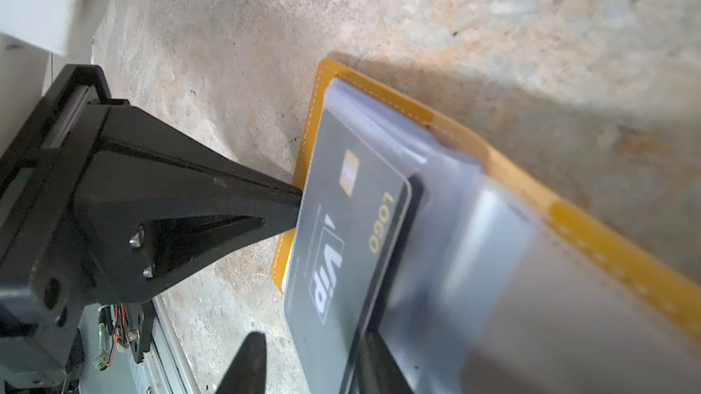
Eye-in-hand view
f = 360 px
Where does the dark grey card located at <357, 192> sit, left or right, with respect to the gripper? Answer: Easy: right.
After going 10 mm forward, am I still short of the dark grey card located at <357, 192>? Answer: Yes
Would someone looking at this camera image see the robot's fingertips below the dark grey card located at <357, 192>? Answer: Yes.
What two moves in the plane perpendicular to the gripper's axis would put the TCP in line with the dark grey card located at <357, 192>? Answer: Go 16 mm right and 30 mm up.
